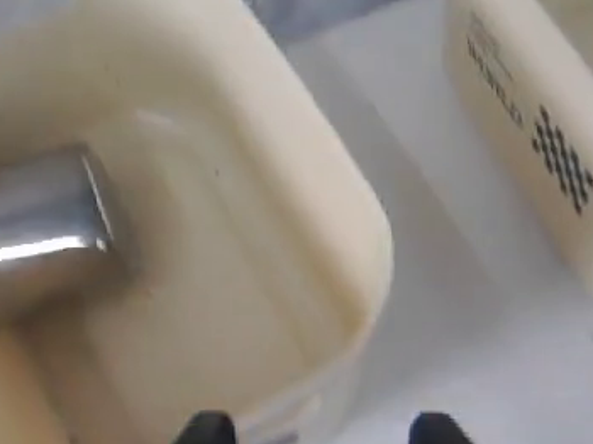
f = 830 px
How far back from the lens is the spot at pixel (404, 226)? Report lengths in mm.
approx. 453mm

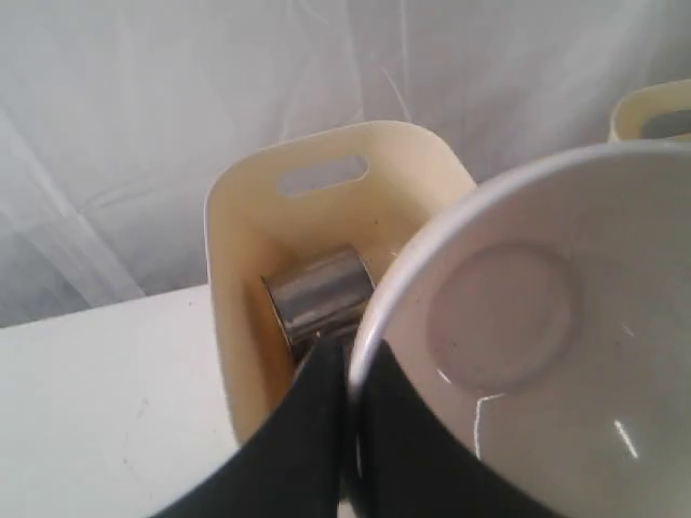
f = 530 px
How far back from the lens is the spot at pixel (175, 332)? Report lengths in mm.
approx. 481mm

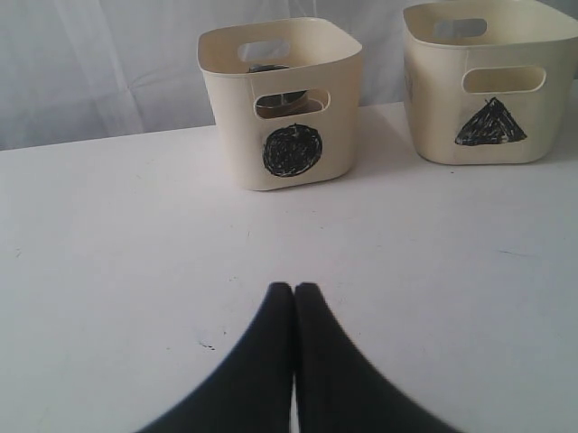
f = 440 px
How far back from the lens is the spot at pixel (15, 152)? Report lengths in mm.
approx. 695mm

